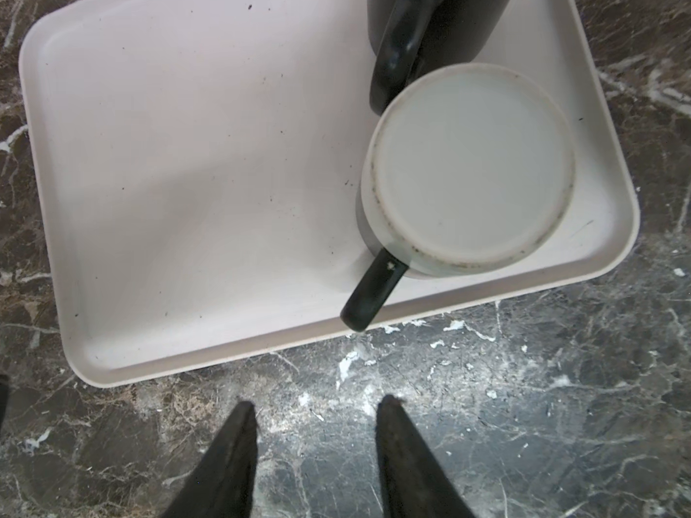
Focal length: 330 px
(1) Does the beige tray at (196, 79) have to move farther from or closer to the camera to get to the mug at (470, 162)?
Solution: closer
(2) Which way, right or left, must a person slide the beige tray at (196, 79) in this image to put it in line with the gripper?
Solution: right
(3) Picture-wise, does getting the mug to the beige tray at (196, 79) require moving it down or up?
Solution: up
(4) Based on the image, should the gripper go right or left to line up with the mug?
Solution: right
